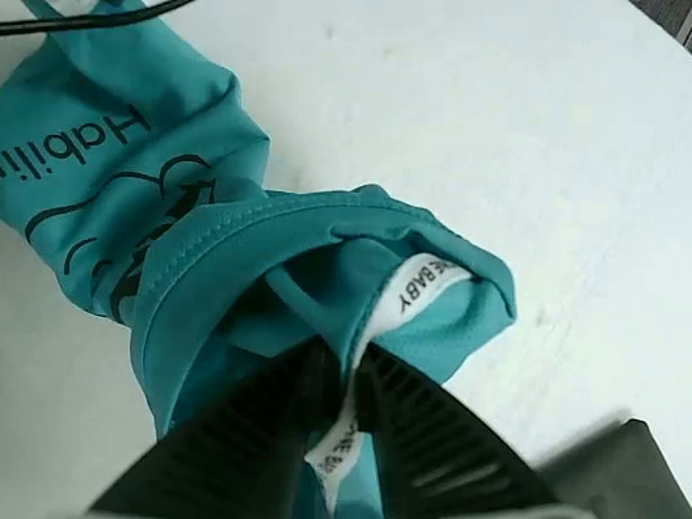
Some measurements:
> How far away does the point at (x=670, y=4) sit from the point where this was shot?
130.1 cm
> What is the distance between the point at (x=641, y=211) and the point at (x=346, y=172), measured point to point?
19.5 cm
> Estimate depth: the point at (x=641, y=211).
37.5 cm
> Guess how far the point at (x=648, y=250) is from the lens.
37.1 cm
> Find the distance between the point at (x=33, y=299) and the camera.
29.6 cm
